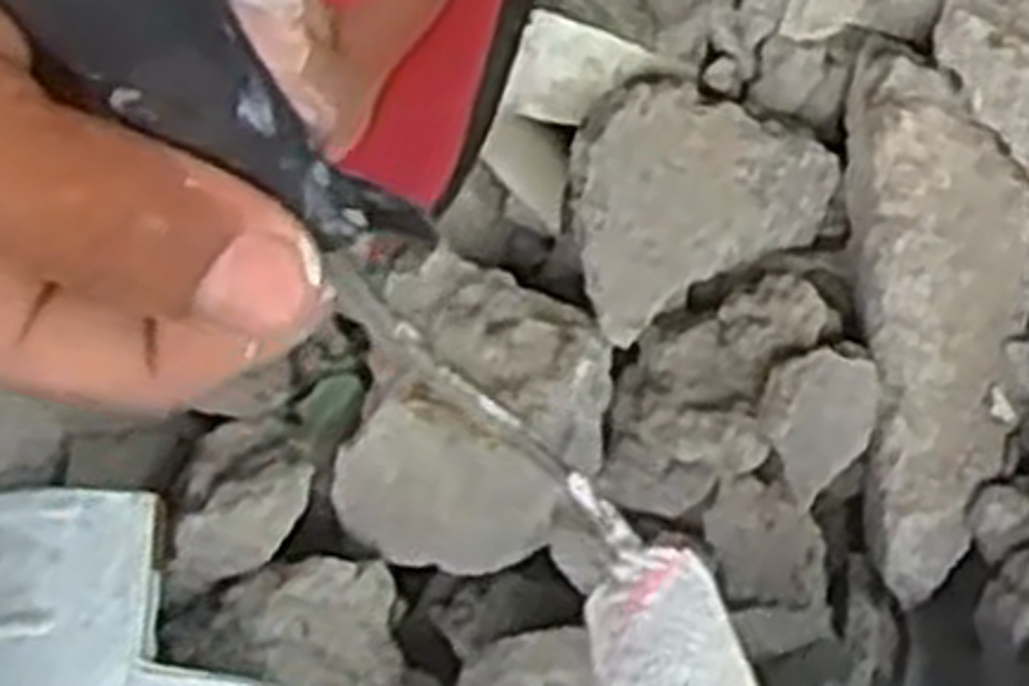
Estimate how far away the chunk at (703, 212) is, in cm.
49.9
